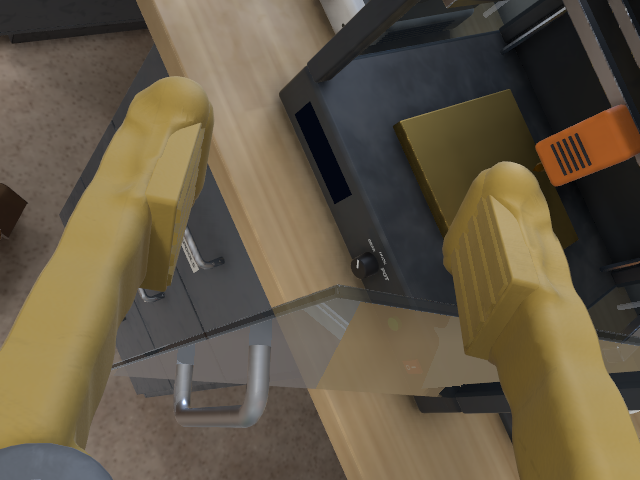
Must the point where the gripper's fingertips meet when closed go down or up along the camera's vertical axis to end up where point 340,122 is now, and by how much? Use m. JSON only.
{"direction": "up", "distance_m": 0.110}

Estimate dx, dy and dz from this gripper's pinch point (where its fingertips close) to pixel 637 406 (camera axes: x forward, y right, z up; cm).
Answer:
(31.1, 24.0, -14.2)

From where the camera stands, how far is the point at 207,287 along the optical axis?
2.633 feet

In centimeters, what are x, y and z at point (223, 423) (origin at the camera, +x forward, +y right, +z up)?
(27.1, -4.5, -8.6)

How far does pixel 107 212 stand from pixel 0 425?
0.038 metres

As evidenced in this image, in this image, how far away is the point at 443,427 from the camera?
0.677 meters

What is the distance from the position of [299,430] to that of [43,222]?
81.3 cm

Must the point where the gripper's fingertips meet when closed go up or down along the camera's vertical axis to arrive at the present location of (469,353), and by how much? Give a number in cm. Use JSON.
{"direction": "down", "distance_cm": 3.7}

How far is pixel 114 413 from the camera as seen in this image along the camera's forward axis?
1.294 metres

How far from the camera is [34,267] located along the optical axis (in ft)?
4.213

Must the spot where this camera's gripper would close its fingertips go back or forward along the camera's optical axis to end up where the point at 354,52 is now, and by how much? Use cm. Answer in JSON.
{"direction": "forward", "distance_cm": 42.8}

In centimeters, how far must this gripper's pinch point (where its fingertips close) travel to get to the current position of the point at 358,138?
49.7

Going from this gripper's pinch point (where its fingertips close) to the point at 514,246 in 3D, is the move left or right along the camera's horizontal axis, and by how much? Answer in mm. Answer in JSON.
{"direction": "right", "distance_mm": 34}

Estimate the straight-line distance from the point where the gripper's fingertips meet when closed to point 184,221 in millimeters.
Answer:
39

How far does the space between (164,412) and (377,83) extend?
0.999 meters

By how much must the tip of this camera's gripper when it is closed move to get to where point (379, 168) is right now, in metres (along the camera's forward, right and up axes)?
(0.491, 0.060, 0.063)

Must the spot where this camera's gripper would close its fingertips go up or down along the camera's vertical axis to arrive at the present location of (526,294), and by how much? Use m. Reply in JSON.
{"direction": "down", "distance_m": 0.024}

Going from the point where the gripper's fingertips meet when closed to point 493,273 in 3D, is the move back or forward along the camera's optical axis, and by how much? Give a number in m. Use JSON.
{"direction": "back", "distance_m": 0.024}

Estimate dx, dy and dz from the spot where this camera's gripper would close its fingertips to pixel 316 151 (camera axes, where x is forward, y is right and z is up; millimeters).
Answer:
(504, -8, 84)

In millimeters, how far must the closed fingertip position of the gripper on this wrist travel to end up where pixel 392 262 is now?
478
